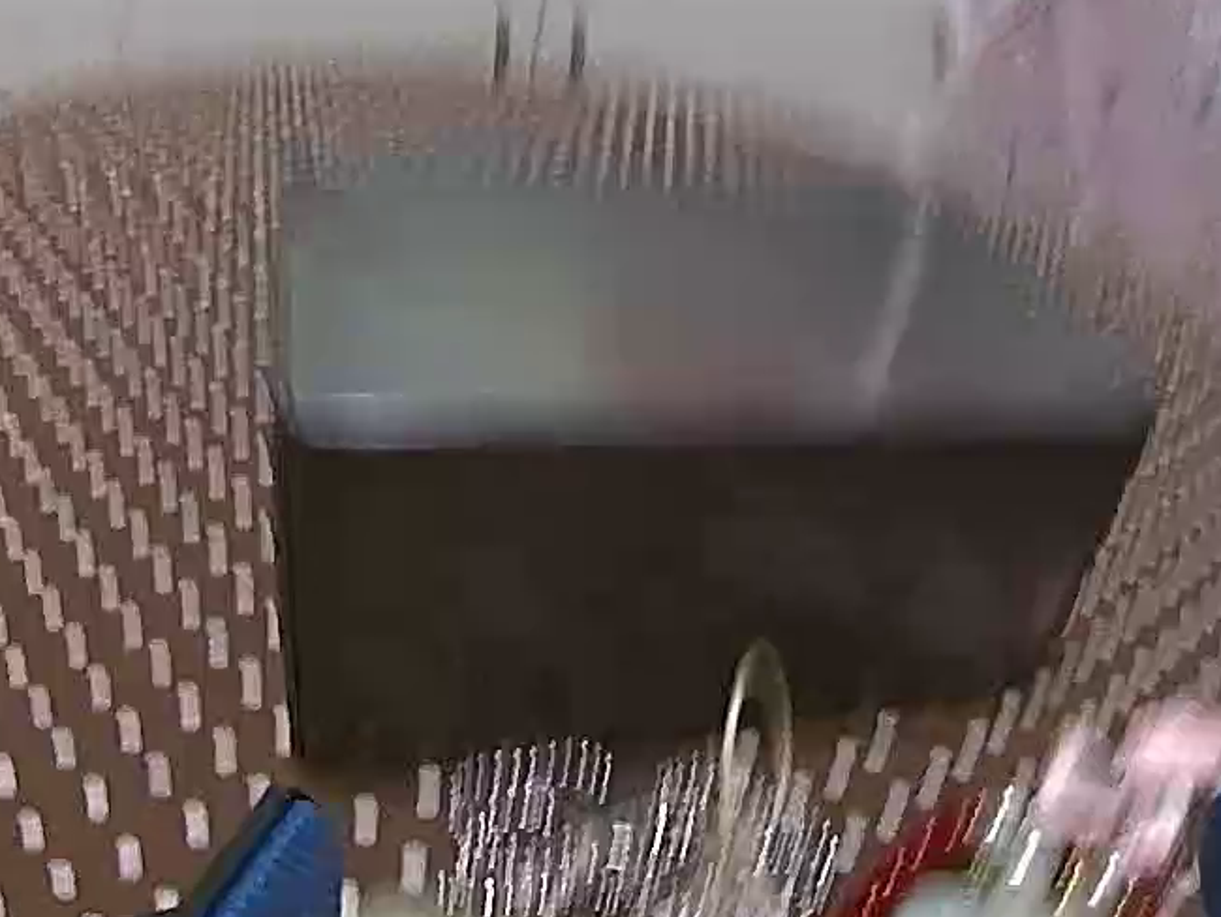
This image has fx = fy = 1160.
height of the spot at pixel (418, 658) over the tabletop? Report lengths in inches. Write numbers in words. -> One inch.
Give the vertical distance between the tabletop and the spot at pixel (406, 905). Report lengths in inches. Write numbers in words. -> Zero inches.
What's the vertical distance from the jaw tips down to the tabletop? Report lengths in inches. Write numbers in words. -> Two inches.
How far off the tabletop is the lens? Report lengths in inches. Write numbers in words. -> Six inches.
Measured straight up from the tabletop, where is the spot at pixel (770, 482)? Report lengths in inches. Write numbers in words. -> Two inches.
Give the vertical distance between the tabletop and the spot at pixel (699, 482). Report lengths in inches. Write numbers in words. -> Two inches.
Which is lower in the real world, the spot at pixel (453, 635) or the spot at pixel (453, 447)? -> The spot at pixel (453, 635).
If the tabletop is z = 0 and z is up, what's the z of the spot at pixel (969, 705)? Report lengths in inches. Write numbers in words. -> Zero inches.
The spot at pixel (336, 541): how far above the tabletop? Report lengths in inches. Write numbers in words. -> Two inches.
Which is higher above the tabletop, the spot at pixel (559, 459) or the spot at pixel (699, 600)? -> The spot at pixel (559, 459).
